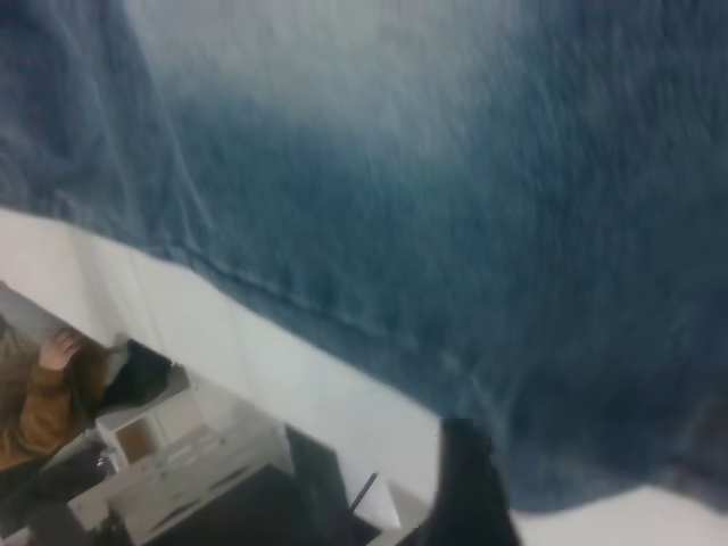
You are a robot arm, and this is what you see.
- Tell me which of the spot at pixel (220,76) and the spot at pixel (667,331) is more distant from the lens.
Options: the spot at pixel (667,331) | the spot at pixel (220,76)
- the spot at pixel (220,76)
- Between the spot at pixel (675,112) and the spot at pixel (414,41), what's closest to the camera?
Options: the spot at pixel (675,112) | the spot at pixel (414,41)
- the spot at pixel (675,112)
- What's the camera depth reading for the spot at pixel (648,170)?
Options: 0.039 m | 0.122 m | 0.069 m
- 0.122 m
